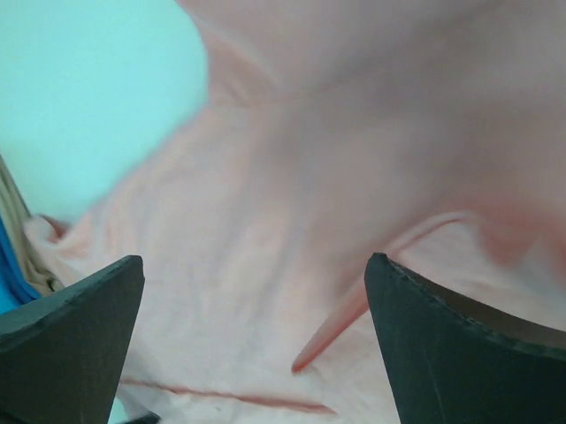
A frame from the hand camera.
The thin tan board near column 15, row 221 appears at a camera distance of 445 millimeters.
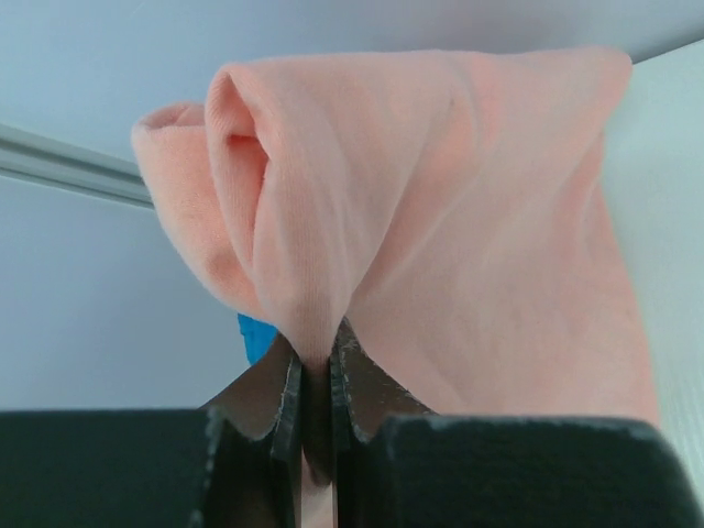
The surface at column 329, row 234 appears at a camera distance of 119 millimeters.
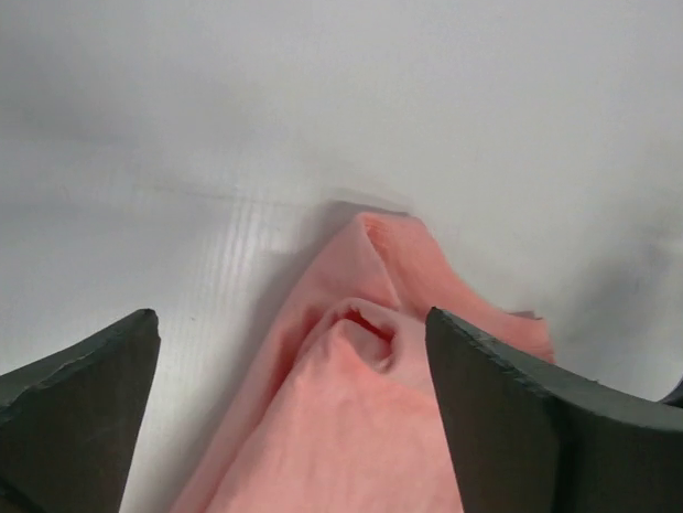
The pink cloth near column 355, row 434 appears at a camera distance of 277 millimeters.
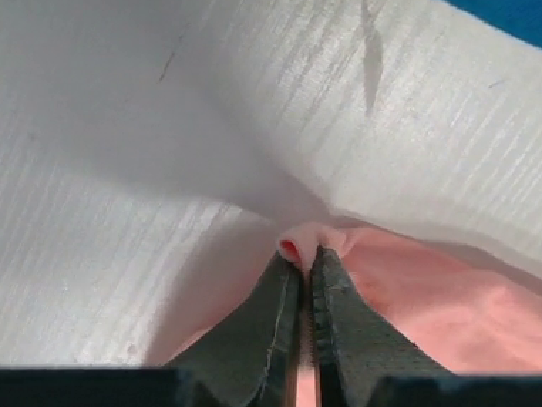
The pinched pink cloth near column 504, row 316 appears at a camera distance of 188 millimeters.
